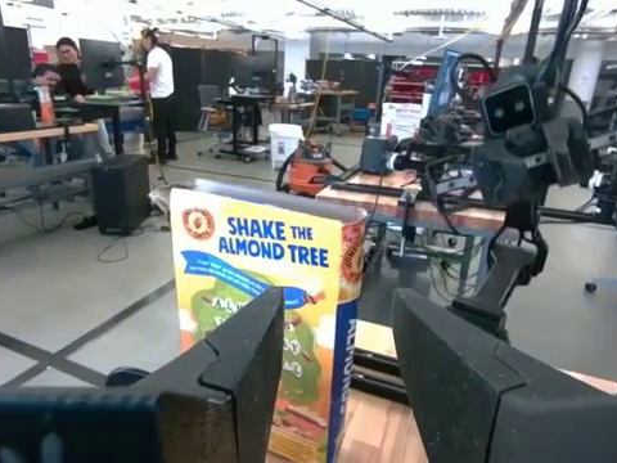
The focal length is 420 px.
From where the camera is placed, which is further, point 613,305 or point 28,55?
point 28,55

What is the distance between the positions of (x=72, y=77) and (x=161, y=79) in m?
1.010

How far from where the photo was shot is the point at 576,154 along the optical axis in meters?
0.360

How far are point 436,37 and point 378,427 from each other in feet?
17.107

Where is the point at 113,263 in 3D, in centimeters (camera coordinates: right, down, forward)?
(-137.2, 22.2, 291.2)

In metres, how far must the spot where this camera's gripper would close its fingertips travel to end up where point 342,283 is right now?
0.259

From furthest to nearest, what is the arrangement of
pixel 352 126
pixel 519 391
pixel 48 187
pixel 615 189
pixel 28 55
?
pixel 352 126 > pixel 28 55 > pixel 48 187 > pixel 615 189 > pixel 519 391

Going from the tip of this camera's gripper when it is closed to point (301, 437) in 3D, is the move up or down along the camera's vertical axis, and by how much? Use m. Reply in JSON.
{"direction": "down", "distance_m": 0.207}

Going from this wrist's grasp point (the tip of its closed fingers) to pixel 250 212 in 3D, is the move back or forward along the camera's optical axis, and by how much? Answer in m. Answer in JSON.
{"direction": "forward", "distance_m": 0.273}

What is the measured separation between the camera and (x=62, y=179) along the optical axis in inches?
132.68

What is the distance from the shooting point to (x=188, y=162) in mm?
5283

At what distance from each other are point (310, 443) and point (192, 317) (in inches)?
7.46

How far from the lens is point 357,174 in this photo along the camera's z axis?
6.650 ft

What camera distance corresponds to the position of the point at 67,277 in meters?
2.669

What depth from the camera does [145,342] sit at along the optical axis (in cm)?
206.6

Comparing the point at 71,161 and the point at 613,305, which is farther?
the point at 71,161

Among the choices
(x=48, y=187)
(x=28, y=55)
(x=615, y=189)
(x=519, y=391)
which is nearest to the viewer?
(x=519, y=391)

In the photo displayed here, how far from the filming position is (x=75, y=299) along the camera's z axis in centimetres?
241.8

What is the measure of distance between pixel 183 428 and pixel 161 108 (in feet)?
16.616

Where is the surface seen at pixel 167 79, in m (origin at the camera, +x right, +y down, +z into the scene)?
(-1.516, -1.641, 4.470)

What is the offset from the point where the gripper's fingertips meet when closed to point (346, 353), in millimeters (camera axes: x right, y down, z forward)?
(27, 98, 295)

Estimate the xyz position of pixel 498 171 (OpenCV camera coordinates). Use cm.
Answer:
(17.4, -5.5, 38.3)

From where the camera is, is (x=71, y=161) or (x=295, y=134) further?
(x=295, y=134)

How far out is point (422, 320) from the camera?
85 millimetres

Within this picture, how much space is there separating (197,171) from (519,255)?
4.642 meters

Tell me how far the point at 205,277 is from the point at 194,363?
1.255 ft

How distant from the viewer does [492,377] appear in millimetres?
62
